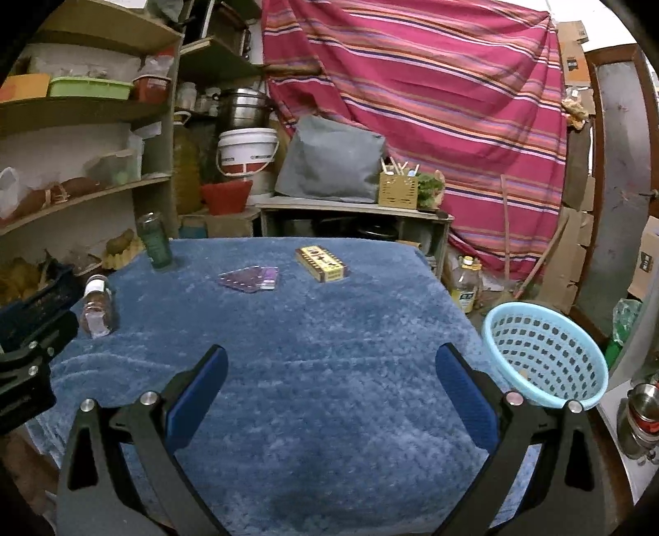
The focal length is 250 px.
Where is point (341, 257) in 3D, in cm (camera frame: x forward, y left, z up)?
(54.9, -2.2, 2.9)

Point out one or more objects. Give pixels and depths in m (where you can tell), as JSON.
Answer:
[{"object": "light-blue basket", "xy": [543, 353]}, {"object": "oil bottle", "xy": [463, 285], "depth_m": 1.155}]

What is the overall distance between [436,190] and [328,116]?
63.2cm

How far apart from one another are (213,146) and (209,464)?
4.395ft

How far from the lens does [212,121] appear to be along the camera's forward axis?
106.5 centimetres

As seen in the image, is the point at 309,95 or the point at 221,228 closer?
the point at 221,228

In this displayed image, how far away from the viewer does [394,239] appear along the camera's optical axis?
99.7 centimetres

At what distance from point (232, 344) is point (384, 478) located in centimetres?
22.7

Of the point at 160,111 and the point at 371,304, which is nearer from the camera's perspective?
the point at 371,304

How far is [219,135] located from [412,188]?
0.944 metres

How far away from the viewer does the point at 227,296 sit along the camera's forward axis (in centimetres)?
39.3

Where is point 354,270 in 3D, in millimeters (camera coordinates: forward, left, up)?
(490, -45, 0)

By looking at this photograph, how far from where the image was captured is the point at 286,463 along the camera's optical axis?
151mm

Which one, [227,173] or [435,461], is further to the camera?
[227,173]

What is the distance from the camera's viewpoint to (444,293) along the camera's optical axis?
1.342ft

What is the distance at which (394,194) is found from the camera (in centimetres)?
93.0

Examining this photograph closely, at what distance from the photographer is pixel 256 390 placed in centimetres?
22.2

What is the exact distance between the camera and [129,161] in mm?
614
